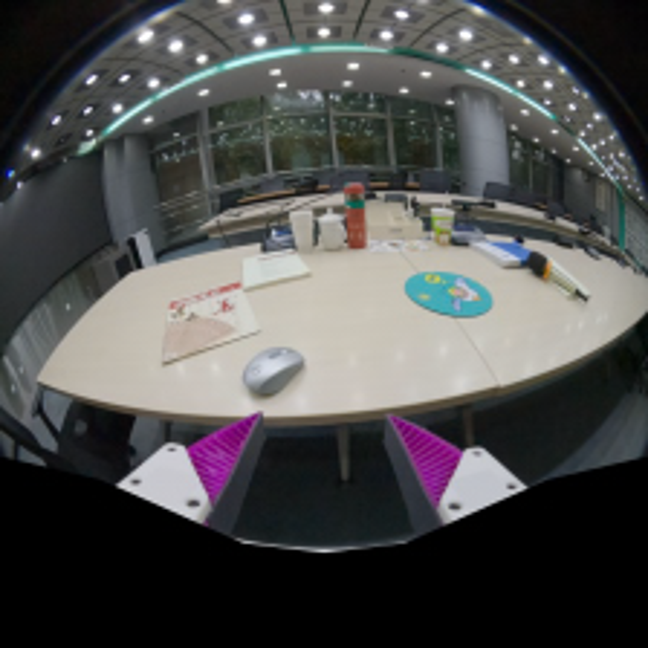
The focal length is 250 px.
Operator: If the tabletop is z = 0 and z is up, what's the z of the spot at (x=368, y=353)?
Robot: About 0mm.
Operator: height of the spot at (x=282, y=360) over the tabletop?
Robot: About 29mm.
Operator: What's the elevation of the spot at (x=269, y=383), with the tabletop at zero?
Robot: About 18mm.
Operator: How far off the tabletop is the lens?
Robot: About 273mm.
